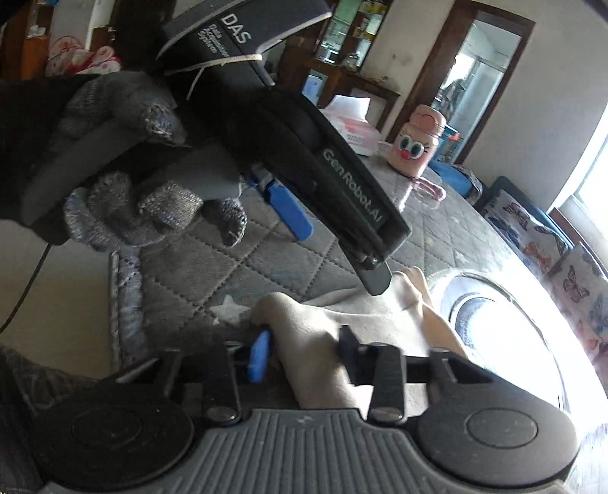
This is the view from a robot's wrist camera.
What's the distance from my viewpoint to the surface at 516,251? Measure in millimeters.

~1297 millimeters.

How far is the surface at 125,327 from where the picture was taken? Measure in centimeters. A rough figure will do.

~14 centimeters.

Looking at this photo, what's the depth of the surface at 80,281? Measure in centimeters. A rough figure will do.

~15 centimeters.

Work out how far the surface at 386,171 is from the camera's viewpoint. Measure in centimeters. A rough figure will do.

~51 centimeters.

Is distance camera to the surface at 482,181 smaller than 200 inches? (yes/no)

Yes.

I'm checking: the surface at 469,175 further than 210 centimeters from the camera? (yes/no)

No.

